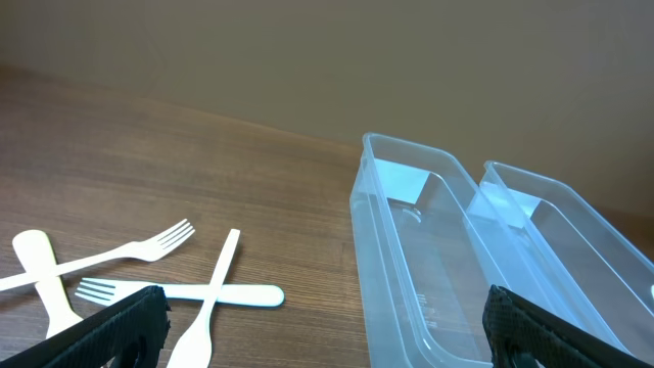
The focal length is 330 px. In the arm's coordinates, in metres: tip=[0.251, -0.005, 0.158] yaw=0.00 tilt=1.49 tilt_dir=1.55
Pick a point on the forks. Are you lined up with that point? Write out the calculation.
Forks: pixel (258, 295)
Spot straight below the gripper: below the picture
Error right in the picture ≈ -0.018 m
Error up in the picture ≈ 0.133 m
Picture right, in the arm's axes = (cos(yaw), sin(yaw)) = (cos(0.00), sin(0.00)) = (1.000, 0.000)
Picture up, in the arm's axes = (-sin(yaw), cos(yaw)) = (0.000, 1.000)
Move = error right * picture right + error up * picture up = -0.018 * (1.000, 0.000) + 0.133 * (0.000, 1.000) = (-0.018, 0.133) m
New position = tip + move = (0.251, -0.005) + (-0.018, 0.133) = (0.233, 0.128) m
Length of the move = sqrt((-0.018)^2 + 0.133^2) = 0.134 m
Lined up (within 0.02 m)? 0.134 >= 0.02, so no
